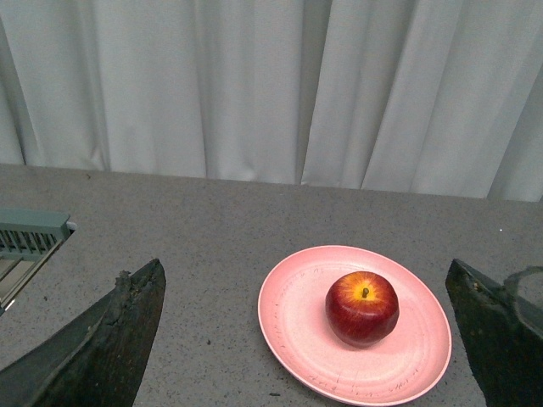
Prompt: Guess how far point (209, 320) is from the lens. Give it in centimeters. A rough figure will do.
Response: Somewhere near 42 centimeters.

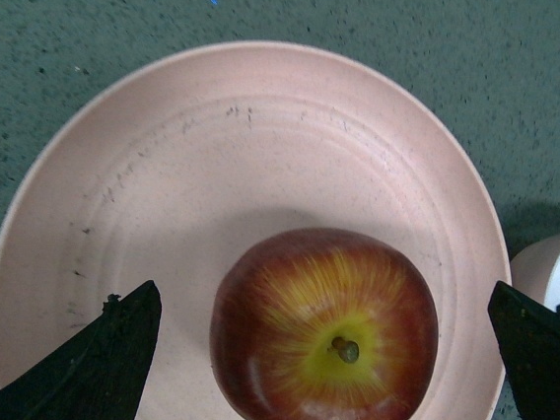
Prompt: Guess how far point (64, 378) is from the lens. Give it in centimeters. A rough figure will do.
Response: Somewhere near 7 centimeters.

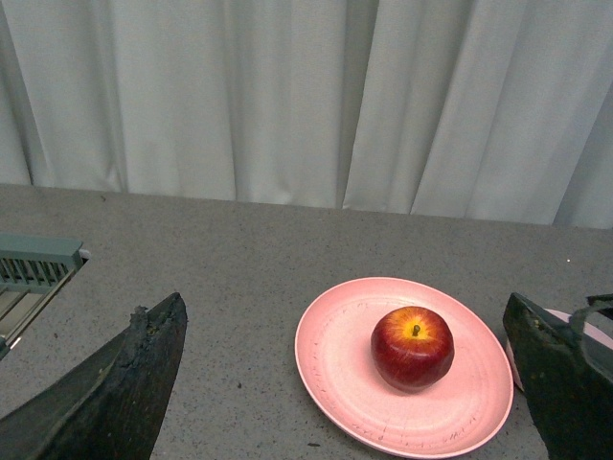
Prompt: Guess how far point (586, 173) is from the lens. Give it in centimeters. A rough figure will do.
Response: Somewhere near 67 centimeters.

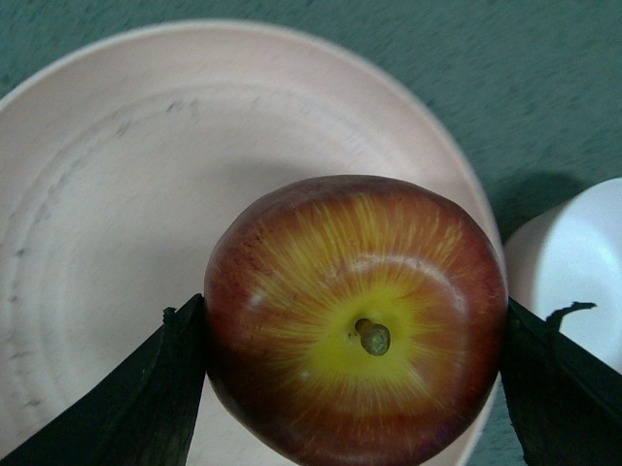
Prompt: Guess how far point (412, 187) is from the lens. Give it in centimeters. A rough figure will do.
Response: Somewhere near 9 centimeters.

